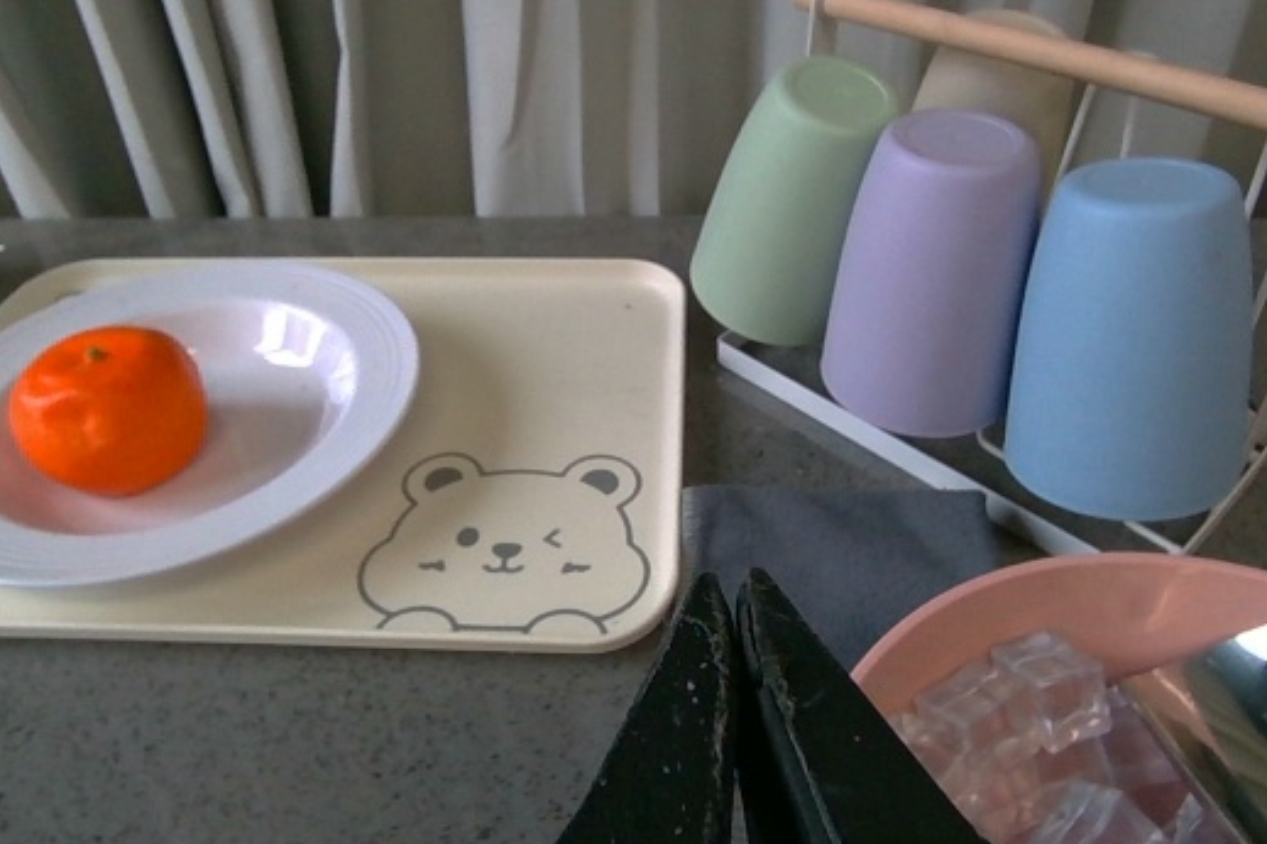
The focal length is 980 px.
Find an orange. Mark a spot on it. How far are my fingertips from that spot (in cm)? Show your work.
Where the fingertips would meet: pixel (729, 599), depth ≈ 10.0 cm
Orange: pixel (106, 412), depth ≈ 38.9 cm
Forward = object depth − fingertip depth = 38.9 − 10.0 = 28.9 cm
Right of the fingertips ≈ -22.8 cm
Down from the fingertips ≈ -1.0 cm
Straight-line distance = √(forward² + right² + down²) = √(28.9² + (-22.8)² + (-1.0)²) = 36.8 cm
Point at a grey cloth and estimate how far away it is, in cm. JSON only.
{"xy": [857, 558], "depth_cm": 36.8}
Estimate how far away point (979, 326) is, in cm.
34.1
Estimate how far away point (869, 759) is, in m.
0.072
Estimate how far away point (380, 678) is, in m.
0.346
